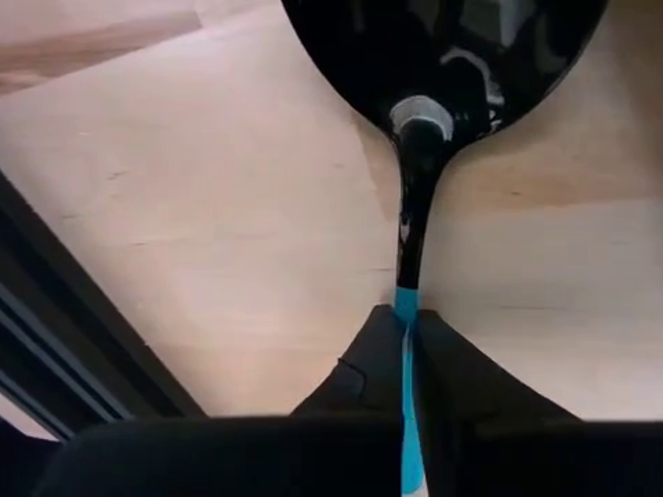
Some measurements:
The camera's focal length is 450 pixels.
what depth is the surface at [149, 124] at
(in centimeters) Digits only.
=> 8.8
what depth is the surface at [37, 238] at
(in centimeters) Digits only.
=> 12.6
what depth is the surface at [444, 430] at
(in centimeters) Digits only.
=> 7.0
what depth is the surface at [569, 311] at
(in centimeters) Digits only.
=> 7.4
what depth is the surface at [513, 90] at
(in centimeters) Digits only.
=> 5.5
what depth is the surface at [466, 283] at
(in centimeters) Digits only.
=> 8.0
